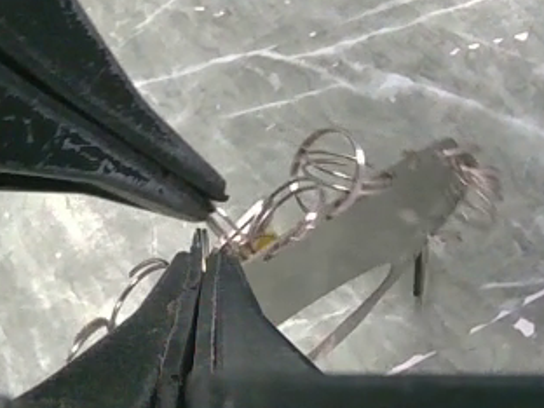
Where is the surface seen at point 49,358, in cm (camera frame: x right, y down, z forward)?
(-10.7, 7.4, 36.0)

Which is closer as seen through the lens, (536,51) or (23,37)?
(23,37)

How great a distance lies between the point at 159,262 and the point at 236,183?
0.052 metres

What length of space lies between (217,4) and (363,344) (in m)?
0.183

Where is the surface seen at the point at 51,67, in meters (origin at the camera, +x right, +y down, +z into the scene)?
(-0.037, -0.023, 0.125)

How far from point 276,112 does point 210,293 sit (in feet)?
0.826

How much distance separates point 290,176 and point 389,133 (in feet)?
0.162

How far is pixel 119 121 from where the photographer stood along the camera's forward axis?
0.143 m

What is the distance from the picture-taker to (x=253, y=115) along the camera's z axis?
36.3 centimetres

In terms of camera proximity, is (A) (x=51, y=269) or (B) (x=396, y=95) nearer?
(B) (x=396, y=95)

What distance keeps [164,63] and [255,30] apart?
0.162 ft

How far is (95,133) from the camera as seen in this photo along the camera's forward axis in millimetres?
140

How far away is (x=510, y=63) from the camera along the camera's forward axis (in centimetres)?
33.9

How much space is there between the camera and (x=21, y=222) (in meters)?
0.381

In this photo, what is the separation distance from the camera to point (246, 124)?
363mm

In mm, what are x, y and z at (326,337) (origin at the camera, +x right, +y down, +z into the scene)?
(23, 57, 331)

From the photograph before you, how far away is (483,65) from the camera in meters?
0.342

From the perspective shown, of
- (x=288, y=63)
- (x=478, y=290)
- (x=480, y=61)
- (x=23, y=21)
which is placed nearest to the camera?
(x=23, y=21)

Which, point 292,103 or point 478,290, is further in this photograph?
point 292,103

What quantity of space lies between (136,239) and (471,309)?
0.513ft

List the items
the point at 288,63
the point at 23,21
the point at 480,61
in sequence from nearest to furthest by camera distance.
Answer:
the point at 23,21
the point at 480,61
the point at 288,63

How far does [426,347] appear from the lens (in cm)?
32.0

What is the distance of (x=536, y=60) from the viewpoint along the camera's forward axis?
0.337 m
